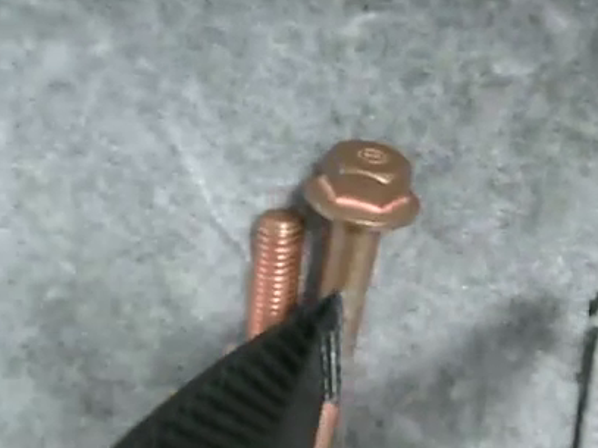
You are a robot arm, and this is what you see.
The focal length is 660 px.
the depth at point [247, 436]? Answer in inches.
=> Around 3.7 in.
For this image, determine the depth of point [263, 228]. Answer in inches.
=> Around 5.2 in.
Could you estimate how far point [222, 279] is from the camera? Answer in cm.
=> Around 14.4 cm.
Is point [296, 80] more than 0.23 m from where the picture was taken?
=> No.
